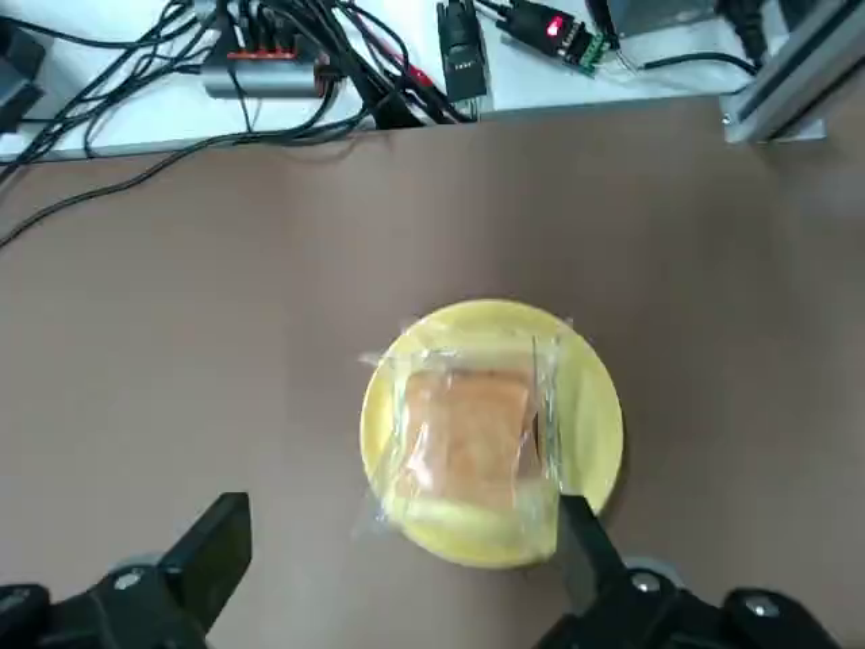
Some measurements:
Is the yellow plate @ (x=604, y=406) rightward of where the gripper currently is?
Yep.
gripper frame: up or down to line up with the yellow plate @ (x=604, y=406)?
Down.
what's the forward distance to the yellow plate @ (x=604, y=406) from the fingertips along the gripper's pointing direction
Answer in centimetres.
About 21.8 centimetres.
